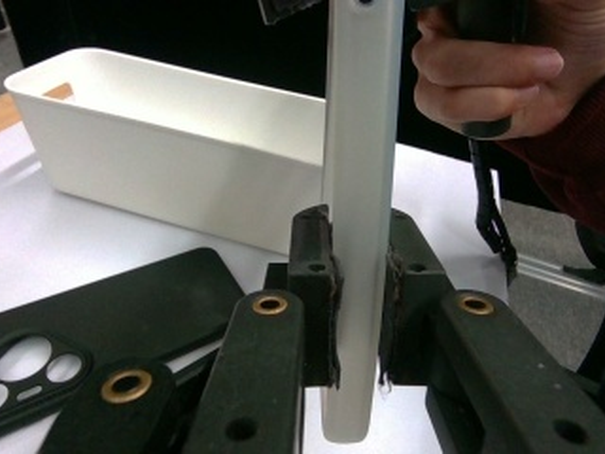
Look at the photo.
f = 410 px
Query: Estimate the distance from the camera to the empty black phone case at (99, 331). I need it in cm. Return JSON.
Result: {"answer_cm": 24.9}
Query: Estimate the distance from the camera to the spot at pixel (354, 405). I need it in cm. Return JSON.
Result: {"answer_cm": 8.9}
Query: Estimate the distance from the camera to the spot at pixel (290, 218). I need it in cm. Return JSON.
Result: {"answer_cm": 29.6}
